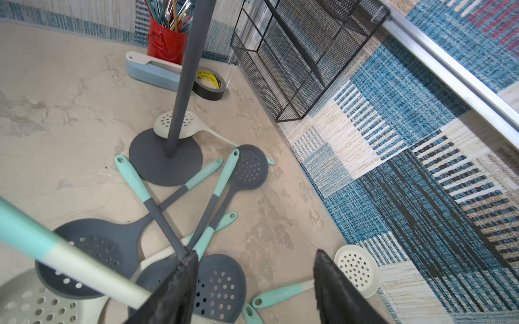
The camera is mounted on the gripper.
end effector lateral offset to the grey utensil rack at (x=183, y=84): 4.2 inches left
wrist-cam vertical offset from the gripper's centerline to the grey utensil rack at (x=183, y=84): 2.5 inches up
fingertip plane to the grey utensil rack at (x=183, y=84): 8.4 inches
